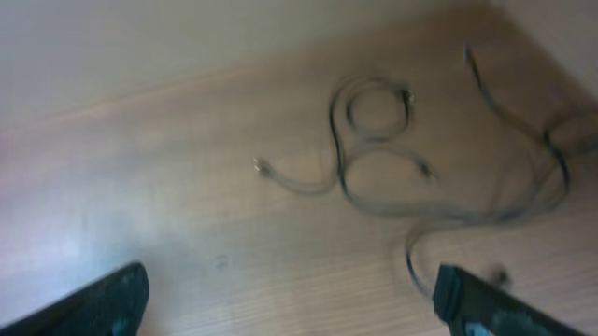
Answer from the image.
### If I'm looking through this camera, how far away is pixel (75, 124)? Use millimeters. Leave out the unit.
672

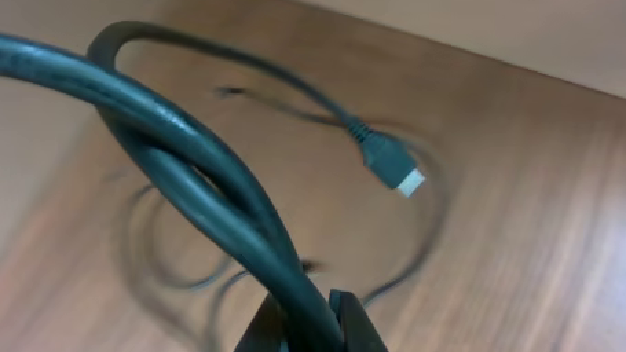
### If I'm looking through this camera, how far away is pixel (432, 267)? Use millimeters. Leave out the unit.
478

